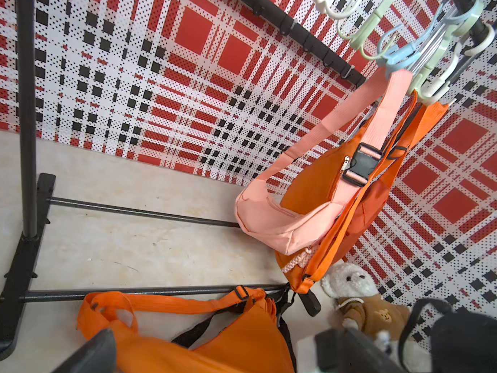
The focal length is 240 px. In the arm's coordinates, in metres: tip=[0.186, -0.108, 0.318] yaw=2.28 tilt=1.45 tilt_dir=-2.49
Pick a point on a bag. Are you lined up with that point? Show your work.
Bag: at (205, 364)
Going straight down, the gripper lands: below the picture
Offset right in the picture: about 0.062 m
Offset up in the picture: about 0.072 m
Picture right, in the arm's axes = (cos(yaw), sin(yaw)) = (cos(2.28), sin(2.28)) = (-0.651, 0.759)
Picture up, in the arm's axes = (-sin(yaw), cos(yaw)) = (-0.759, -0.651)
Move = offset right * picture right + offset up * picture up = 0.062 * (-0.651, 0.759) + 0.072 * (-0.759, -0.651) = (-0.095, 0.000) m
Goal = tip + move = (0.186, -0.108) + (-0.095, 0.000) = (0.091, -0.108) m
Length of the move = sqrt((-0.095)^2 + 0.000^2) = 0.095 m
Lined up (within 0.02 m)? 0.095 >= 0.02, so no
